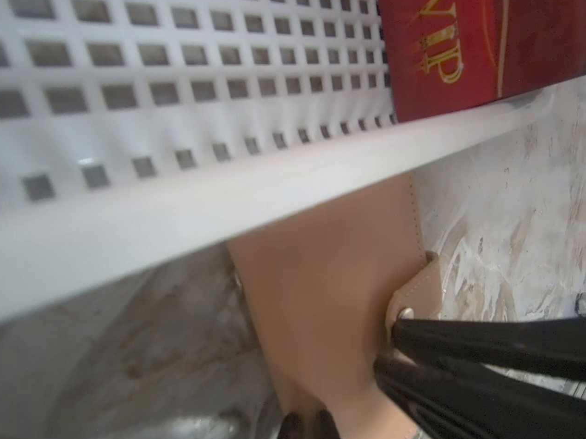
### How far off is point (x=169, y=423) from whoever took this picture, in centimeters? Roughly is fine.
8 centimeters.

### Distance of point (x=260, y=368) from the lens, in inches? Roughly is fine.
4 inches.

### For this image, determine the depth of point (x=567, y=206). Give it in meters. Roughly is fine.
0.31 meters.

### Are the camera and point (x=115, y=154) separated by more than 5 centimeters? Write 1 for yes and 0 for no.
1

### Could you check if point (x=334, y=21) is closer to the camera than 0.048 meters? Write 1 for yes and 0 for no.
0

